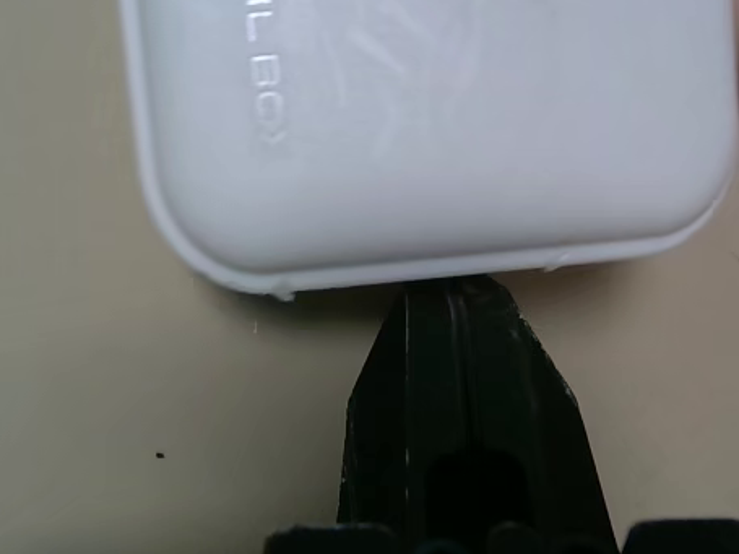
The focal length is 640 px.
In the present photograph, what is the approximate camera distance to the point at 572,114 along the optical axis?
0.093m

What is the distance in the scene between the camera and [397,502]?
7.5 cm

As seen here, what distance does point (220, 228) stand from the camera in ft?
0.297

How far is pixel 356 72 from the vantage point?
8.9cm

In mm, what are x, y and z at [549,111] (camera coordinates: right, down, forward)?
(27, -24, 93)

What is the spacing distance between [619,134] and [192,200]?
0.063 meters

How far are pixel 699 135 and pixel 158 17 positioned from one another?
8.2cm

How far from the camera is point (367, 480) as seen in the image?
7.8 centimetres

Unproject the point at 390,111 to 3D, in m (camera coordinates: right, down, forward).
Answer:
(0.003, -0.023, 0.090)

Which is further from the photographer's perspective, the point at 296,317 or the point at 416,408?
the point at 296,317

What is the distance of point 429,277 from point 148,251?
0.174 ft

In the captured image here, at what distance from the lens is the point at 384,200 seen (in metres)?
0.091

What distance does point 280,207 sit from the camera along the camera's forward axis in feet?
0.293

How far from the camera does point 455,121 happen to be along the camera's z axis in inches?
3.58

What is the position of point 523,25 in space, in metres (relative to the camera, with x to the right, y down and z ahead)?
(0.022, -0.037, 0.091)

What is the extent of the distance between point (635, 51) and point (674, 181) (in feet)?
0.067

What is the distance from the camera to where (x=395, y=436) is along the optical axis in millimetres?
82

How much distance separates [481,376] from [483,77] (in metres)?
0.042

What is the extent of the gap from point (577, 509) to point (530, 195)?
44mm
